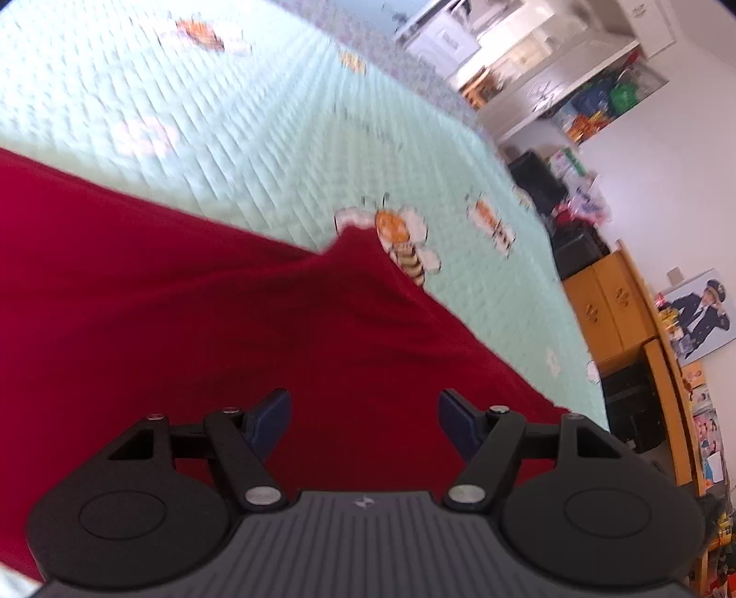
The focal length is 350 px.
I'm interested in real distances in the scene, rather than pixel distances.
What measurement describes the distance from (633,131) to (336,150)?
236.9 cm

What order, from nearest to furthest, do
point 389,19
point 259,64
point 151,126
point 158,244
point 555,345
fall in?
1. point 158,244
2. point 151,126
3. point 259,64
4. point 555,345
5. point 389,19

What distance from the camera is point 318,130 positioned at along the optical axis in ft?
1.160

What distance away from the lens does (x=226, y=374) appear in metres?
0.162

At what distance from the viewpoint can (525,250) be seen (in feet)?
2.094

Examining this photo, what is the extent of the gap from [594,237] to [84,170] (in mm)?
1719

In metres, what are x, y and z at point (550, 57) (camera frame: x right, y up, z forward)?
(1.584, 2.107, 2.130)

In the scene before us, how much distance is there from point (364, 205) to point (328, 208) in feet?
0.174

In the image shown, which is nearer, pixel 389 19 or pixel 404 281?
pixel 404 281

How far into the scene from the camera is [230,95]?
285 mm

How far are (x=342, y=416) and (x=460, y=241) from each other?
32.2 cm

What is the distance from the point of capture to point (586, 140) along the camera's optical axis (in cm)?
188.2

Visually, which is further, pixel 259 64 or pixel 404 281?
pixel 259 64

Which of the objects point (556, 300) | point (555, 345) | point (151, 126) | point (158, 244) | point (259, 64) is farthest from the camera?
point (556, 300)

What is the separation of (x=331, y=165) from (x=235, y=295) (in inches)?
8.13

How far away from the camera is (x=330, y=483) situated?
0.550ft

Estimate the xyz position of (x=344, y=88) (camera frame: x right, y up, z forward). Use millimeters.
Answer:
(-38, 343, 485)

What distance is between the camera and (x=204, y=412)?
146 millimetres

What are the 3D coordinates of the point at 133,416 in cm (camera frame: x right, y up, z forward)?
(-10.5, -5.2, 12.2)

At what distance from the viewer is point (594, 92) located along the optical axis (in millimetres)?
1774

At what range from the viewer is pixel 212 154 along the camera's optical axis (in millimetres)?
233

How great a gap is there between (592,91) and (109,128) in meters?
2.812
